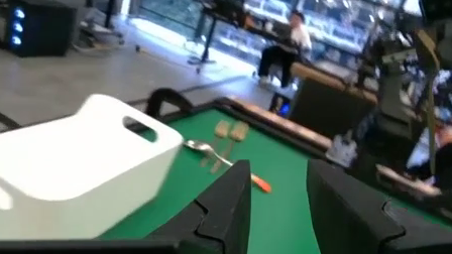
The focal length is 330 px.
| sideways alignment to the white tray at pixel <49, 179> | 23.3cm left |
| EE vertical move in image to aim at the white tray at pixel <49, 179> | down |
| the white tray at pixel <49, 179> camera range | 36.1cm |
